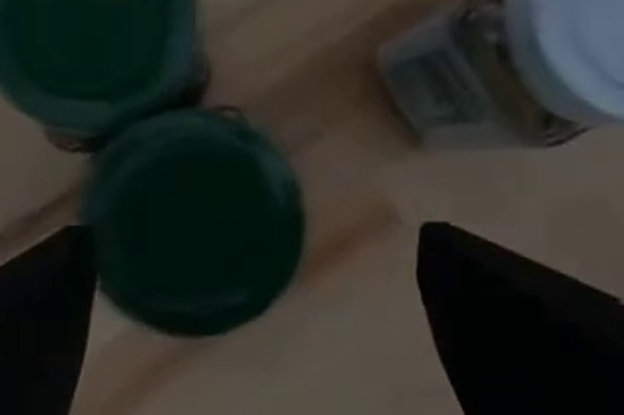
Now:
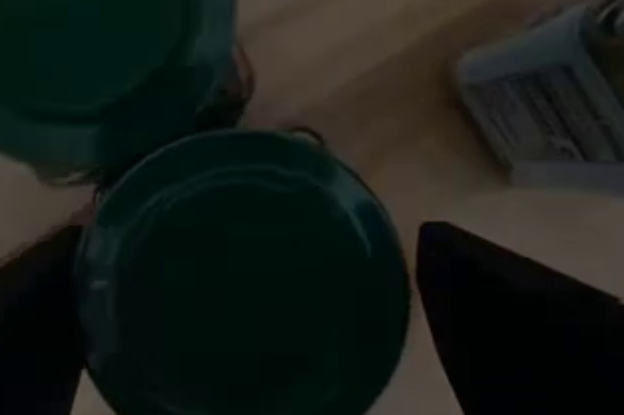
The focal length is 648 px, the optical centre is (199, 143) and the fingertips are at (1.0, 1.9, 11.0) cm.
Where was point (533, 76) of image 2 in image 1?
[424, 60]
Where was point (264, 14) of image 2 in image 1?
[227, 14]
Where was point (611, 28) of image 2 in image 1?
[464, 24]
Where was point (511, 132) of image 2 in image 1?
[416, 105]
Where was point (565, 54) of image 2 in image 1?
[441, 43]
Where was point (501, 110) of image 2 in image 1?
[407, 87]
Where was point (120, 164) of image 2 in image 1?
[115, 131]
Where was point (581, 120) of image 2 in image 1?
[457, 91]
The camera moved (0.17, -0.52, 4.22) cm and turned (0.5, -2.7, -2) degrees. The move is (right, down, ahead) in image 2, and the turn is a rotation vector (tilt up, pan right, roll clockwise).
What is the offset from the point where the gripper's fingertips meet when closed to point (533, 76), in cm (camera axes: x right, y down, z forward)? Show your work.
Match in image 1: (424, 60)
Lens distortion: small
Without the rotation = (424, 60) rotated by (-0.5, 2.7, 2) degrees = (461, 73)
Disparity in x = 461 − 533 = -72 px
Pixels from centre = 461 − 199 = 262 px
Depth = (focal length × move right − pixels from centre × move ahead) / disparity = (648 × 0.17 − 262 × 4.22) / (-72) = (110.16 − 1105.64) / (-72) = -995.48 / (-72) = 13.8 cm
Right of the camera = (x − centre x) × depth / focal length = (533 − 199) × 13.8 / 648 = 7.1 cm
Down from the camera = (y − centre y) × depth / focal length = (76 − 143) × 13.8 / 648 = -1.4 cm
Offset = (right, down, depth) − fingertips = (7.1, -1.4, 13.8) − (1.0, 1.9, 11.0) = (6.1, -3.3, 2.8) cm
Between the fingers? no
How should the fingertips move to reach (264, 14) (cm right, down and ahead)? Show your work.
Match in image 1: (227, 14)
Lens distortion: small
Without the rotation = (227, 14) rotated by (-0.5, 2.7, 2) degrees = (262, 21)
Disparity in y = 21 − 14 = 7 px, too small to triangulate
Estimated depth ≈ 19.6 cm
Right of the camera = (x − centre x) × depth / focal length = (264 − 199) × 19.6 / 648 = 2.0 cm
Down from the camera = (y − centre y) × depth / focal length = (14 − 143) × 19.6 / 648 = -3.9 cm
Offset = (right, down, depth) − fingertips = (2.0, -3.9, 19.6) − (1.0, 1.9, 11.0) = (1.0, -5.8, 8.6) cm
Between the fingers? no
